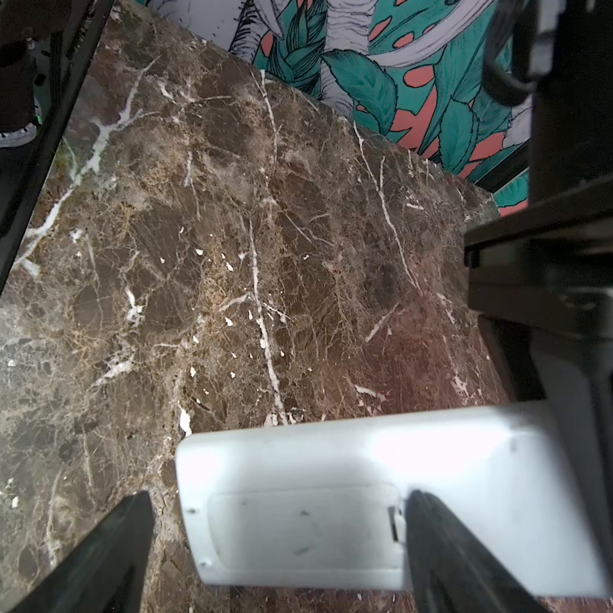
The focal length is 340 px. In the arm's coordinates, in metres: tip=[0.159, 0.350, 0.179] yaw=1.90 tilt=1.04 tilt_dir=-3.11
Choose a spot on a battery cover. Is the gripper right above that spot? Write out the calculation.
Battery cover: pixel (299, 525)
Spot straight below the gripper: (248, 515)
Gap right in the picture ≈ 0.014 m
Gap up in the picture ≈ -0.003 m
Picture right, in the arm's axes = (cos(yaw), sin(yaw)) = (cos(1.90), sin(1.90)) = (-0.323, 0.946)
Picture up, in the arm's axes = (-sin(yaw), cos(yaw)) = (-0.946, -0.323)
Move = gap right · picture right + gap up · picture up = 0.014 · (-0.323, 0.946) + (-0.003) · (-0.946, -0.323) = (-0.002, 0.014) m
Goal = tip + move = (0.159, 0.350) + (-0.002, 0.014) = (0.157, 0.364) m
Distance to move = √((-0.002)² + 0.014²) = 0.014 m
Lined up (within 0.02 m)? 0.014 < 0.02, so yes
